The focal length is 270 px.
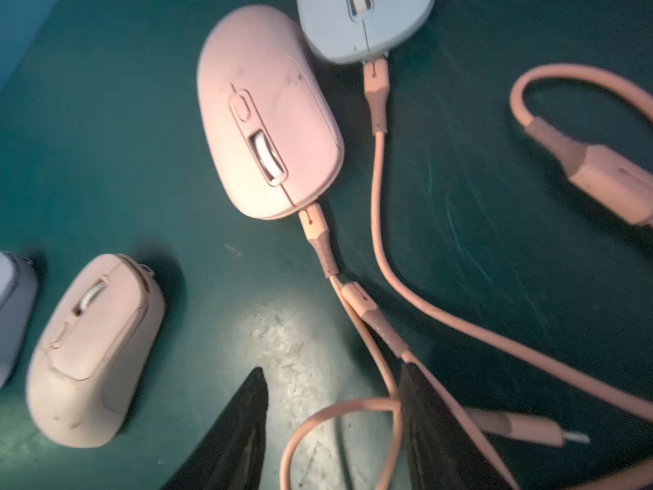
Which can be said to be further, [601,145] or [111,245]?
[111,245]

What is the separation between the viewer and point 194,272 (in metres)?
0.162

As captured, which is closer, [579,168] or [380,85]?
[579,168]

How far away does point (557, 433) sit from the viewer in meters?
0.088

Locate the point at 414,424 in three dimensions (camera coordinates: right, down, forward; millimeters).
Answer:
(26, 50, 84)

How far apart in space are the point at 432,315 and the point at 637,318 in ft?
0.192

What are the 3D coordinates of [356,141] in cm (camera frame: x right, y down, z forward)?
(1.4, -4.6, 12.8)

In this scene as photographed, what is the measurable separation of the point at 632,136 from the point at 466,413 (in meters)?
0.102

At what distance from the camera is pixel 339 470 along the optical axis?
4.63 inches

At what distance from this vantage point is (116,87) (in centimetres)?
22.0

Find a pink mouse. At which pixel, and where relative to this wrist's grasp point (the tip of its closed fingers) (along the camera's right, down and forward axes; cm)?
[269,114], offset (-2.4, -9.6, 1.3)

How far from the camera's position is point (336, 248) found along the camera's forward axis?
127 millimetres

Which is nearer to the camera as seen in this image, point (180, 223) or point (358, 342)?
point (358, 342)

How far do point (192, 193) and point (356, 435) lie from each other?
0.150 metres

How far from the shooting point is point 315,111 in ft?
0.355

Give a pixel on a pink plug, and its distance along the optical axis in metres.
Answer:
(376, 89), 0.118 metres

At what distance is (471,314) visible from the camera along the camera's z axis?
10.3 cm

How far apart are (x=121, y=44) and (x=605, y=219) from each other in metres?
0.334

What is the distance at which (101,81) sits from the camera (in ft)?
0.759
